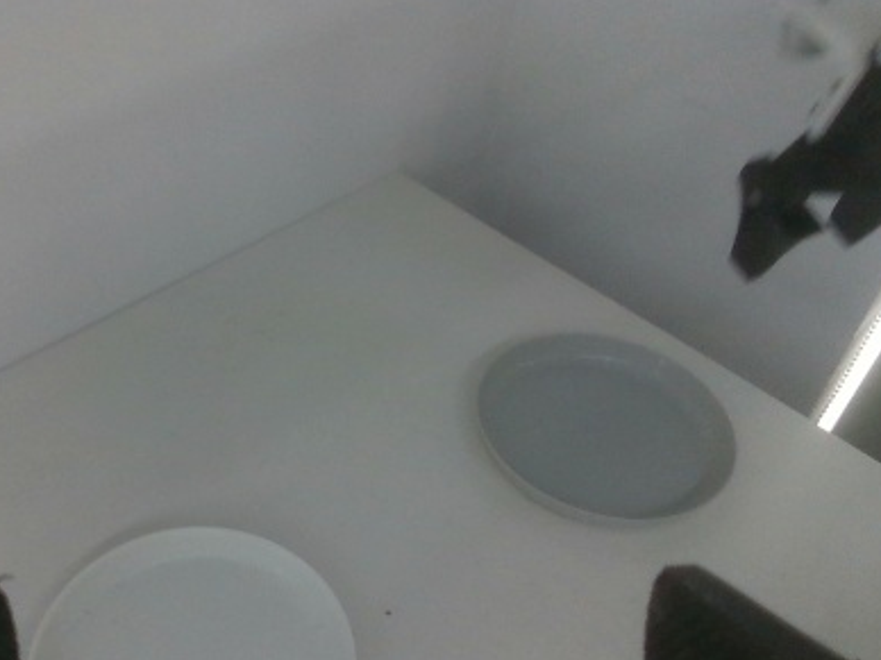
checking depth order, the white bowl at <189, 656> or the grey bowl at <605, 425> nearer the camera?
white bowl
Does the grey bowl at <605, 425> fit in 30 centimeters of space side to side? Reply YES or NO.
YES
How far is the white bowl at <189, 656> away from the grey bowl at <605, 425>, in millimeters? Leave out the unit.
347
